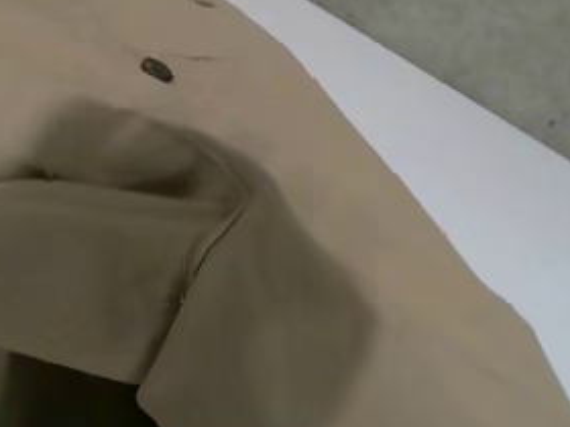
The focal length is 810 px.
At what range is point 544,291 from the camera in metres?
0.516

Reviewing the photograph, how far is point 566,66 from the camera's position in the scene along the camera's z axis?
0.661 meters

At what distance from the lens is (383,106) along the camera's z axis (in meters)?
0.600

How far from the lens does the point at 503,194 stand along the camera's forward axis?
58.6 cm

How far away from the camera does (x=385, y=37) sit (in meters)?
0.694

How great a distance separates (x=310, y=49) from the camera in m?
0.615

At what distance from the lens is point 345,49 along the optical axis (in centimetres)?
65.1
